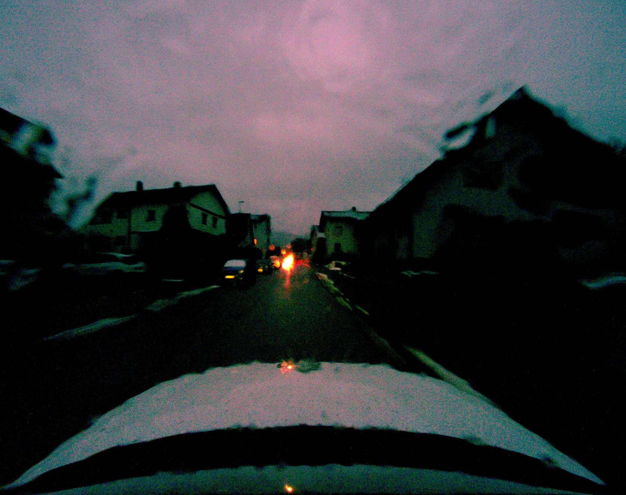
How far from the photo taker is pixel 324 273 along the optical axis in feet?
74.4

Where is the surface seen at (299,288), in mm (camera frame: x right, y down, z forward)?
(-709, 2022, 13825)

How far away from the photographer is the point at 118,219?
27.5 metres

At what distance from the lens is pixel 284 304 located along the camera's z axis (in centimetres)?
916

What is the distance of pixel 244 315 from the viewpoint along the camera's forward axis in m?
7.54

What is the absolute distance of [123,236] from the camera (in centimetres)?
2725

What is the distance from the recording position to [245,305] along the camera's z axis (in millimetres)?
8957

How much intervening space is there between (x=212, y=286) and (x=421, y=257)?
36.4 feet

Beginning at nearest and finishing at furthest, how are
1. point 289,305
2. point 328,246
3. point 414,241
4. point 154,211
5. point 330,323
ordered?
point 330,323
point 289,305
point 414,241
point 154,211
point 328,246

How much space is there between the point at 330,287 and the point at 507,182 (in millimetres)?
10584

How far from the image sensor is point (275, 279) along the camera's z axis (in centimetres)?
1986

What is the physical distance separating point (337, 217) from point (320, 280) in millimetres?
28233

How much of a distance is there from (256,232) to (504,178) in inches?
1749

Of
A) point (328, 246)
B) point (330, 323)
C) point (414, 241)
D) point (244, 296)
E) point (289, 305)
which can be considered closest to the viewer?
point (330, 323)

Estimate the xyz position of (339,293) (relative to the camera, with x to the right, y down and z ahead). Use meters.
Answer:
(1.04, 1.87, 11.34)

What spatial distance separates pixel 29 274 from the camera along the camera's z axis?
793 centimetres

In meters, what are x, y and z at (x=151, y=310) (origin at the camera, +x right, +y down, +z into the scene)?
(-5.03, 1.92, 8.27)

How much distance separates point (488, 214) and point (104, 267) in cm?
1895

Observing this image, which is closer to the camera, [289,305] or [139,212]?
[289,305]

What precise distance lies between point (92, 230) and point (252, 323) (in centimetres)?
3053

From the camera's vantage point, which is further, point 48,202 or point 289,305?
point 48,202

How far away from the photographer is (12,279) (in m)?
7.36

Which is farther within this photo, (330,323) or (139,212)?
(139,212)
